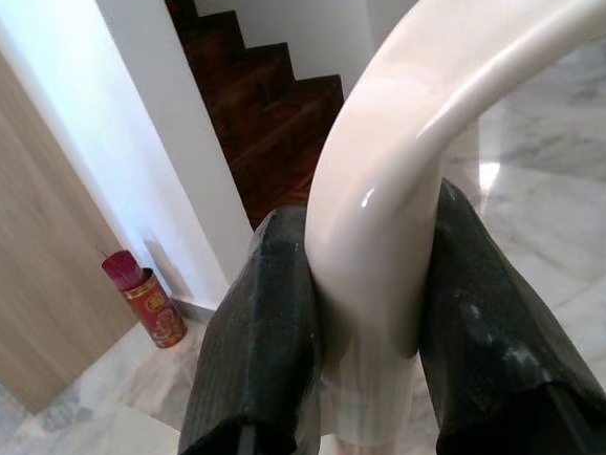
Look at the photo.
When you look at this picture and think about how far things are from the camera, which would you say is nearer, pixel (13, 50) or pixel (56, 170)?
Pixel (13, 50).
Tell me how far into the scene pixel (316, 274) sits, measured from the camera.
6.7 centimeters.
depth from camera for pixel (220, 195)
102.6 centimeters.
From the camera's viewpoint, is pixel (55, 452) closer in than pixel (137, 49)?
No.
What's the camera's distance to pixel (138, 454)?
97.9 centimeters.
